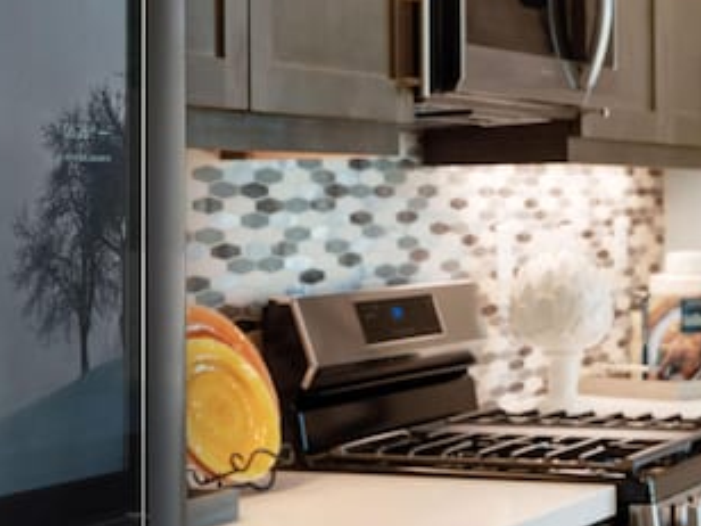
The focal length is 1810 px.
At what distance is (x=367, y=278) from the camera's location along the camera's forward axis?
3.05m

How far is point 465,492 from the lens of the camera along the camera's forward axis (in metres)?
2.39

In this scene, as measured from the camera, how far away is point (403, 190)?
3.17m

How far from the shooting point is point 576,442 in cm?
274

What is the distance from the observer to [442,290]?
312 centimetres

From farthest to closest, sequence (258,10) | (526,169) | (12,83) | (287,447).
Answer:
(526,169) > (287,447) > (258,10) > (12,83)

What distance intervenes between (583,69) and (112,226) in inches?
68.1

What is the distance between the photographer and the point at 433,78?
8.30 ft

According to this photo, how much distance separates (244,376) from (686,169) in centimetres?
177

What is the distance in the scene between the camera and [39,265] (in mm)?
1210

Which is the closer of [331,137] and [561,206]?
[331,137]

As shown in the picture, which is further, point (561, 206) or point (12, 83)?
point (561, 206)

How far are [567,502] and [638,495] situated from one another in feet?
0.59

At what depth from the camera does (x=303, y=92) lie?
7.40ft

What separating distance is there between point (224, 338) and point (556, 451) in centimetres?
60

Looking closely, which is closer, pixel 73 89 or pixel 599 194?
pixel 73 89

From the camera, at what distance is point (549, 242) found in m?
3.67

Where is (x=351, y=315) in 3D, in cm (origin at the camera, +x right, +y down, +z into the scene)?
(0, 8, 285)

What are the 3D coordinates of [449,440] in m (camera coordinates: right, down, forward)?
(0.15, 0.27, 2.81)

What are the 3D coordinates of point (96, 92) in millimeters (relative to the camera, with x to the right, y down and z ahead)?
(-176, -118, 1258)

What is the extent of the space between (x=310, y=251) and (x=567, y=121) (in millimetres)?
506

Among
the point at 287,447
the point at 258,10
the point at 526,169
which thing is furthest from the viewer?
the point at 526,169

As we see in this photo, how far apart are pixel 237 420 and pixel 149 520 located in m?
0.96
